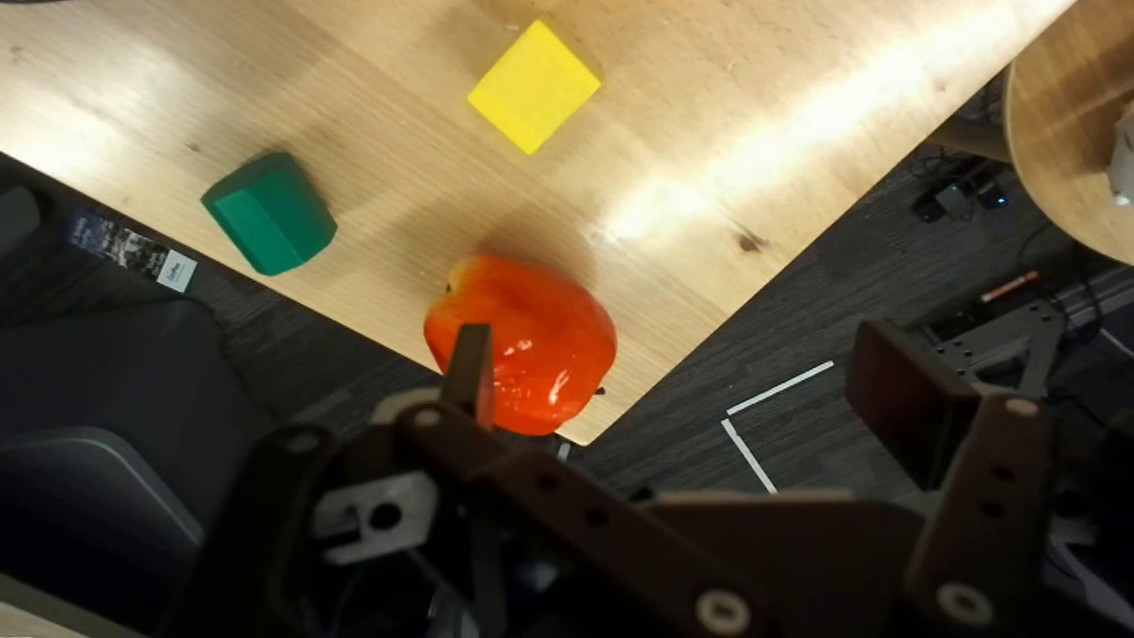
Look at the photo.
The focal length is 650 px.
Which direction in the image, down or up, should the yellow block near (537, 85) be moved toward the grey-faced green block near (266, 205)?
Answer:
down
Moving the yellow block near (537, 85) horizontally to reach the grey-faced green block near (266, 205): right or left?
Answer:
left
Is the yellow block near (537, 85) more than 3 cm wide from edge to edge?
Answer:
yes
